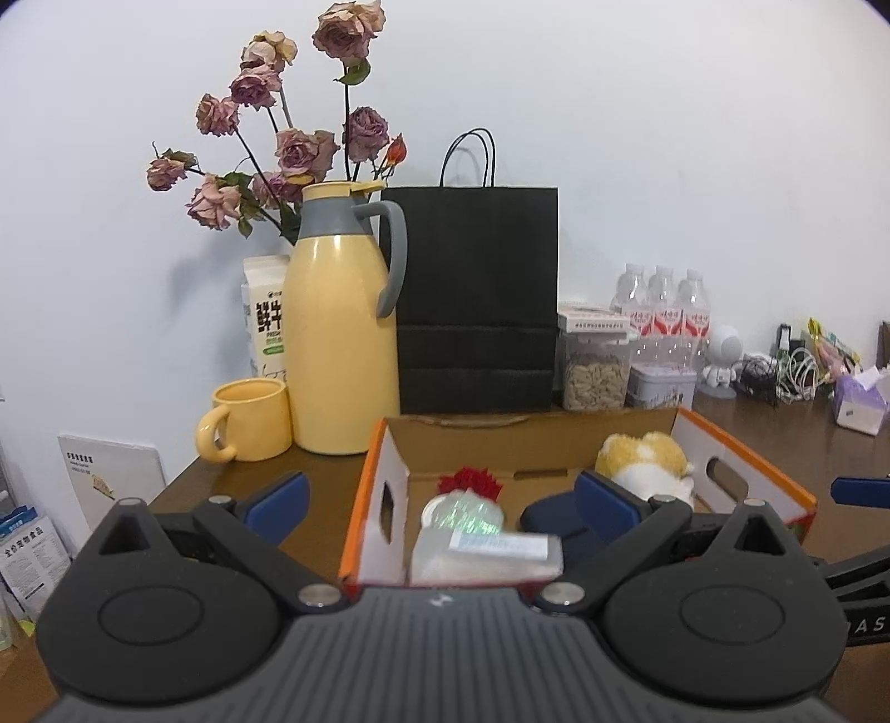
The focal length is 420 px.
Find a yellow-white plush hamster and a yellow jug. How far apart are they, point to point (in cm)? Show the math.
Yellow-white plush hamster: pixel (650, 465), depth ≈ 32.6 cm
Yellow jug: pixel (341, 295), depth ≈ 42.8 cm
Offset in the image plane ≈ 33.4 cm
Depth offset = 42.8 - 32.6 = 10.2 cm
Total distance = √(offset in the image plane² + depth offset²) = √(33.4² + 10.2²) = 34.9 cm
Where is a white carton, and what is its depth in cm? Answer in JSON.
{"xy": [264, 272], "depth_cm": 51.2}
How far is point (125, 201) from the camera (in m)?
0.629
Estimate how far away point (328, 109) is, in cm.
59.5
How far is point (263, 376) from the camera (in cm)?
53.0
